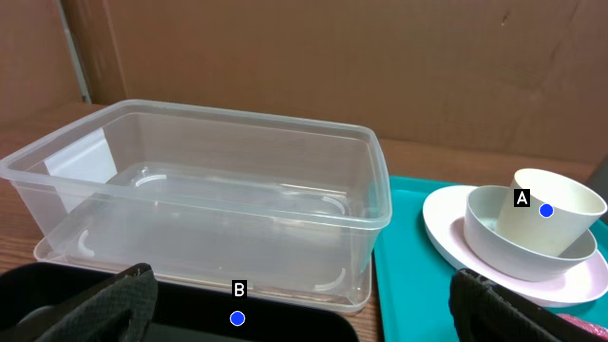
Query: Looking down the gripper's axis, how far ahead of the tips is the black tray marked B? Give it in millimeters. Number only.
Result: 90
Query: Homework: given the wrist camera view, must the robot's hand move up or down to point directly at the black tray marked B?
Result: down
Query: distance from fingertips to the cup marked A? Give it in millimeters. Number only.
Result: 290
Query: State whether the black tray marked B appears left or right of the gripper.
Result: left
